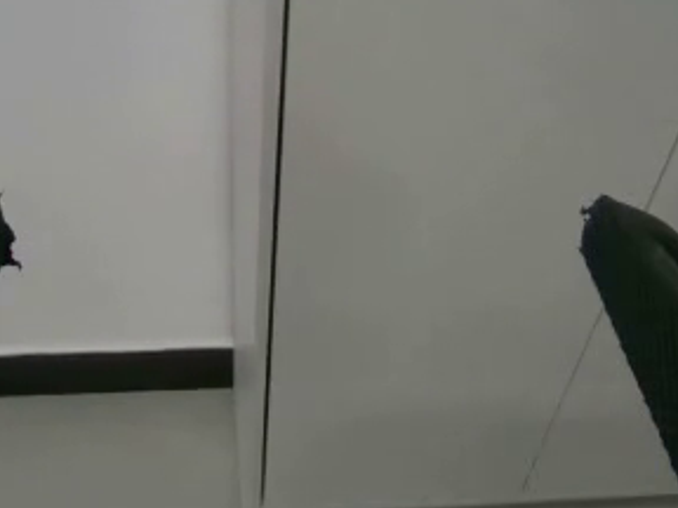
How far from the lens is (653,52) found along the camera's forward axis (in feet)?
1.255

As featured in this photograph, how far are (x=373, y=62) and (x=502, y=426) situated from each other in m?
0.331

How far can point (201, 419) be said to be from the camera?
782mm

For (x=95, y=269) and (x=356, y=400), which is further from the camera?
(x=95, y=269)

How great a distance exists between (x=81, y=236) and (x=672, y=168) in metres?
0.471

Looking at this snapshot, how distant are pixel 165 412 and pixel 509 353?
403mm

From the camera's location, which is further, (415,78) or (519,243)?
(519,243)

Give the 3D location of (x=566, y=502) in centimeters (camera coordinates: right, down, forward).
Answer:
(21.5, 24.0, 77.3)

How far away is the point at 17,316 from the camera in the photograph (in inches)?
27.98

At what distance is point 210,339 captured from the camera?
2.554 feet

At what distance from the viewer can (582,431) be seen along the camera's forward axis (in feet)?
1.999

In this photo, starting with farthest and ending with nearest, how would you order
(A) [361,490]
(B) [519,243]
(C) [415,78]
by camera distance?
(A) [361,490], (B) [519,243], (C) [415,78]

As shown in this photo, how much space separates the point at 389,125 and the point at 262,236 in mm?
88

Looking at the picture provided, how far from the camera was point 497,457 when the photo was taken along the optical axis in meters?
0.613

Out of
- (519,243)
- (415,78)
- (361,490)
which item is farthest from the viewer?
(361,490)

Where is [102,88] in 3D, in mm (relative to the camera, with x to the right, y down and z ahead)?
(-186, -130, 581)

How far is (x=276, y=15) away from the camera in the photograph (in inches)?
12.69

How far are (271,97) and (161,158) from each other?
0.306 metres

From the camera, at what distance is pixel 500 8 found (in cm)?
34.8

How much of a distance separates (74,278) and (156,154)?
15.9cm

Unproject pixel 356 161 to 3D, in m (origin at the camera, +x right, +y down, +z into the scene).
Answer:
(0.007, -0.046, 0.384)

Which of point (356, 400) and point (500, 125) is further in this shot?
point (356, 400)

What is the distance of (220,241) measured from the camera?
2.291ft
